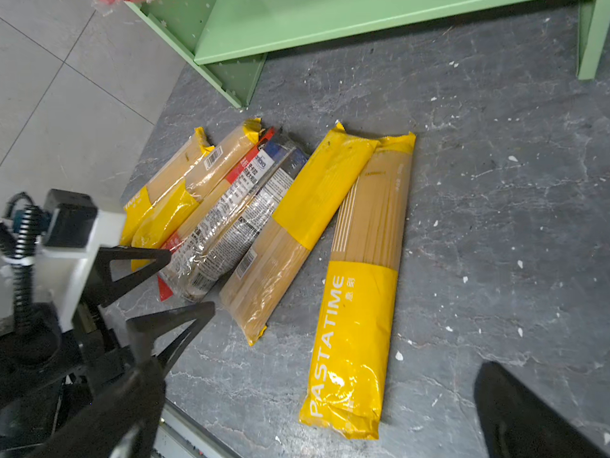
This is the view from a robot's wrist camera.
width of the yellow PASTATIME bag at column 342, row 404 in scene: 75 mm
